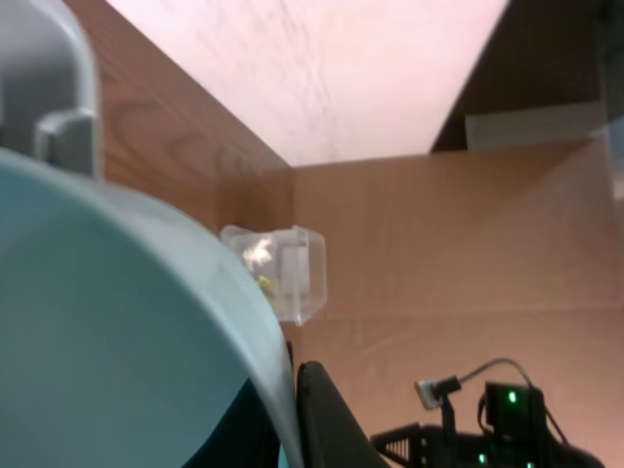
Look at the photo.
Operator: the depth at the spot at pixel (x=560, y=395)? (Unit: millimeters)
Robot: 1053 mm
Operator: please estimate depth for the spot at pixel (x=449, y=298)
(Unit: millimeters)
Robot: 1093 mm
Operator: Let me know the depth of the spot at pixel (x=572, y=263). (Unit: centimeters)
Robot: 107.4 cm
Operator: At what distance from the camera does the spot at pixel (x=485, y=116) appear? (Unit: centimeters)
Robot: 111.7 cm
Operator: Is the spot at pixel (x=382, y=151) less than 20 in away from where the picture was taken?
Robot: No
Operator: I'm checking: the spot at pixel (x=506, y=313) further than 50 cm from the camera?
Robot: Yes
